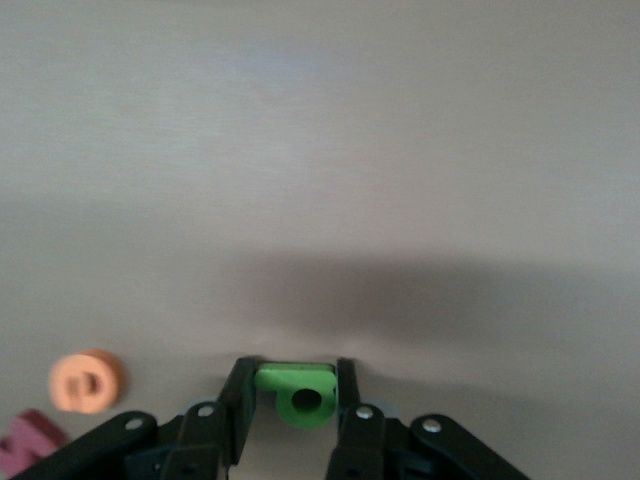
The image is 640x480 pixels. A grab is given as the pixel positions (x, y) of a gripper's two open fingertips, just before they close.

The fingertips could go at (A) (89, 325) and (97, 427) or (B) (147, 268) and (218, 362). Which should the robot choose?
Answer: A

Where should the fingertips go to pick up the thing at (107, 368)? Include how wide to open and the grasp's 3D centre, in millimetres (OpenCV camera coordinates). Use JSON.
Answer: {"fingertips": [[60, 331], [127, 423]], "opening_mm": 48, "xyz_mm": [-97, 58, 163]}

